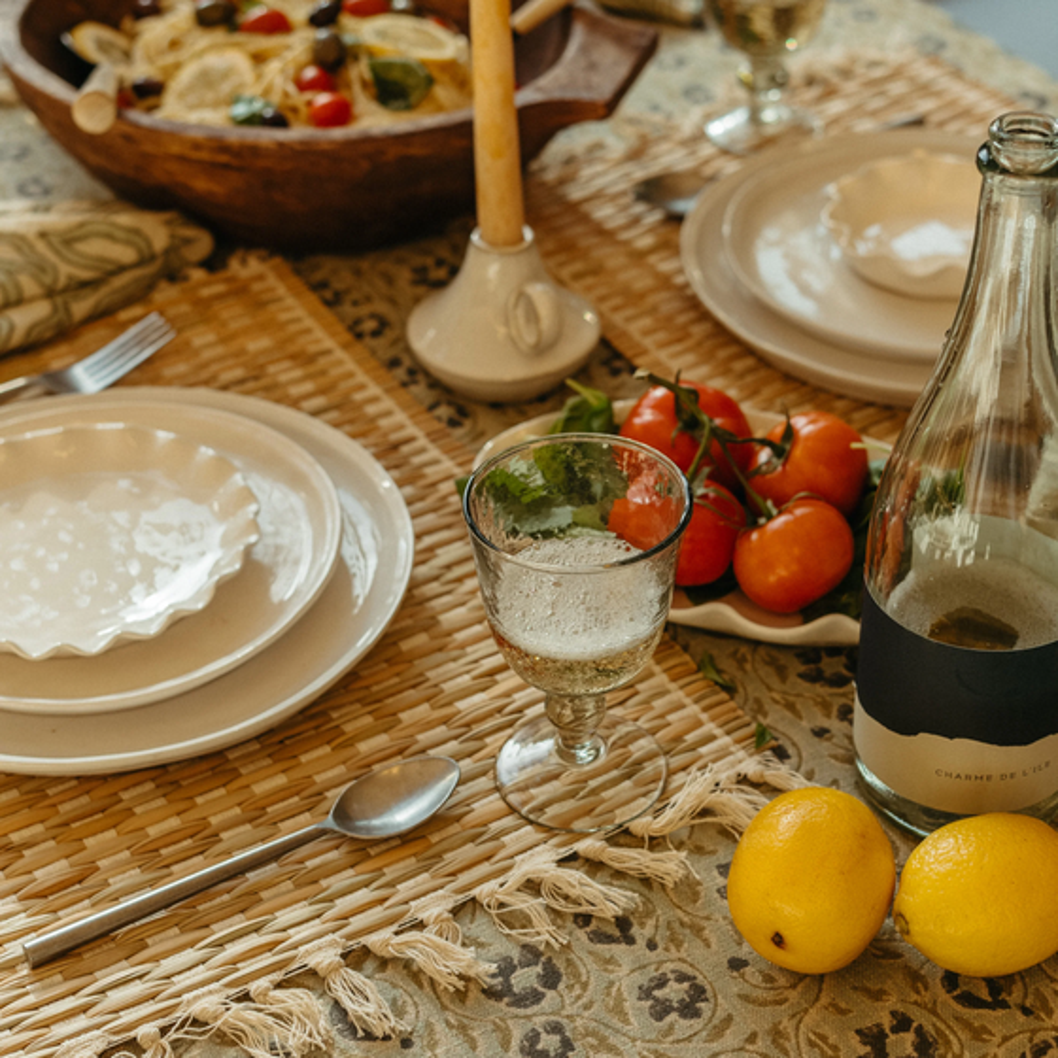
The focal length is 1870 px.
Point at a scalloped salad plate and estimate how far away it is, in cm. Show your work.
Position in the image: (735, 601)
Opposite edges: (528, 420), (856, 643)
Size in pixels = sqrt((856 - 528)^2 + (643 - 420)^2) = 397 px
Actual size ≈ 16.5 cm
Distance = focal length * actual size / size in pixels = 1870 * 16.5 / 397 = 77.7 cm
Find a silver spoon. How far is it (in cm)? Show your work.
Position in the image: (348, 815)
Opposite edges: (27, 955), (458, 769)
Size in pixels = sqrt((458 - 27)^2 + (955 - 769)^2) = 469 px
Actual size ≈ 18.2 cm
Distance = focal length * actual size / size in pixels = 1870 * 18.2 / 469 = 72.6 cm
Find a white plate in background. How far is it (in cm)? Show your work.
Position in the image: (775, 325)
Opposite edges: (703, 193), (900, 405)
Size in pixels = sqrt((900 - 703)^2 + (405 - 193)^2) = 289 px
Actual size ≈ 14.8 cm
Distance = focal length * actual size / size in pixels = 1870 * 14.8 / 289 = 95.8 cm
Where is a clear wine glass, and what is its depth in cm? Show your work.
Position in the image: (577, 613)
Opposite edges: (577, 435), (580, 832)
Size in pixels = sqrt((580 - 577)^2 + (832 - 435)^2) = 397 px
Actual size ≈ 15.1 cm
Distance = focal length * actual size / size in pixels = 1870 * 15.1 / 397 = 71.1 cm
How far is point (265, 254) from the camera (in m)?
1.061
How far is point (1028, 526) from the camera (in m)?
0.697
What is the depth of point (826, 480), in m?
0.787
